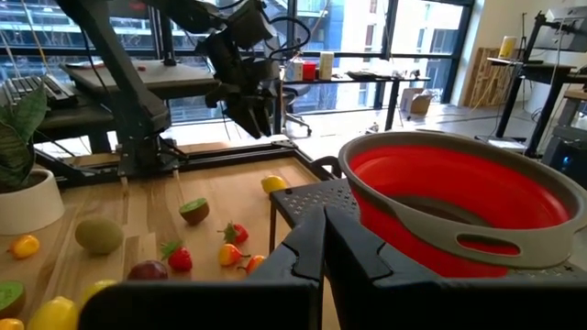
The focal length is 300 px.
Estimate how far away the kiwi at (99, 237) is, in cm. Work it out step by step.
Actual size: about 5.3 cm
Opposite edges: (99, 218), (99, 254)
Apparent size = 254 - 218 = 36 px
Depth = focal length * actual size / apparent size = 300 * 5.3 / 36 = 44.2 cm
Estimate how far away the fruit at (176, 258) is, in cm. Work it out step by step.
Actual size: about 4.3 cm
Opposite edges: (173, 243), (180, 272)
Apparent size = sqrt((180 - 173)^2 + (272 - 243)^2) = 30 px
Depth = focal length * actual size / apparent size = 300 * 4.3 / 30 = 43.0 cm
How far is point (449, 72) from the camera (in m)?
4.831
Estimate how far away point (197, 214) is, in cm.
51.7
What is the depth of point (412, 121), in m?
4.218
